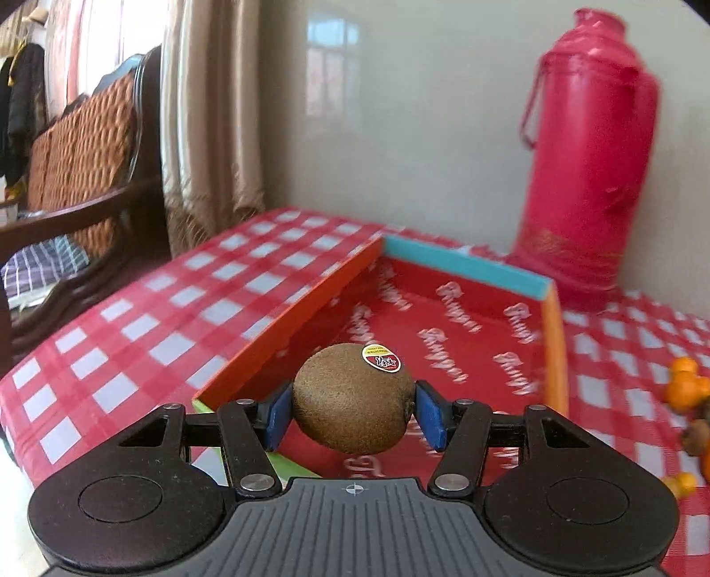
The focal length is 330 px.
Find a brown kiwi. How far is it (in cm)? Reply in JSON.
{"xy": [353, 407], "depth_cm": 11.8}
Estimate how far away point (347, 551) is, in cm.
4.3
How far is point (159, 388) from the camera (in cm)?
20.7
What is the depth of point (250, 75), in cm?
44.6
